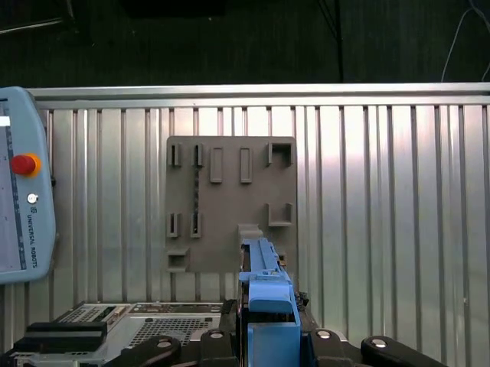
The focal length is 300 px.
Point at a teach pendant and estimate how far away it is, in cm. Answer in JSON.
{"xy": [24, 191], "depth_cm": 44.8}
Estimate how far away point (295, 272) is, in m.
0.49
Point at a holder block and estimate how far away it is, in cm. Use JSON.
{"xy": [230, 207], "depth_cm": 48.0}
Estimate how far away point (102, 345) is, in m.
0.34
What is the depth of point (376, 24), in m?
1.34
